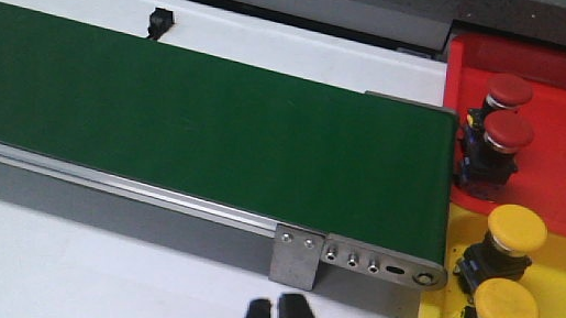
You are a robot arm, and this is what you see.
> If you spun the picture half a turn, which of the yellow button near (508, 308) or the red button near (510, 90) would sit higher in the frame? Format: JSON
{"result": "the yellow button"}
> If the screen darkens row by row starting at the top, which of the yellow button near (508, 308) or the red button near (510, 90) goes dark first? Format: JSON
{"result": "the red button"}
